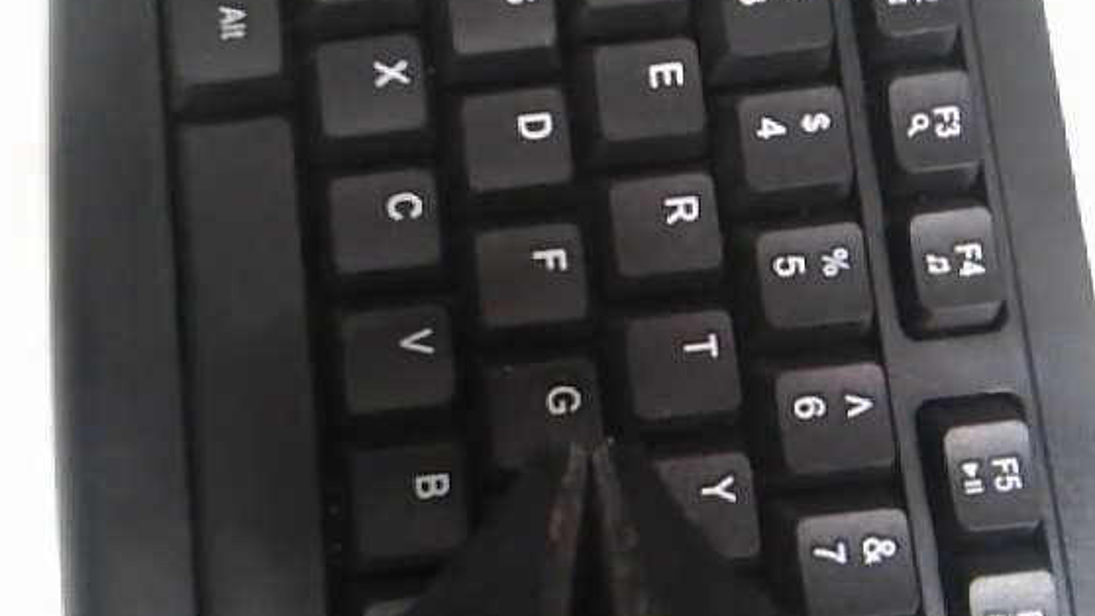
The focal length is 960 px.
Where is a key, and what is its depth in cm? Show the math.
Position in the image: (226, 55)
Edge pixels: (168, 38), (280, 29)
Apparent size = √((280 − 168)² + (38 − 29)²) = 112 px
Actual size ≈ 1.6 cm
Depth = focal length × actual size / apparent size = 960 × 1.6 / 112 = 13.7 cm
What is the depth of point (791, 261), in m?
0.128
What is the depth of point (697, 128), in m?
0.130
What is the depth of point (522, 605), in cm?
7.8
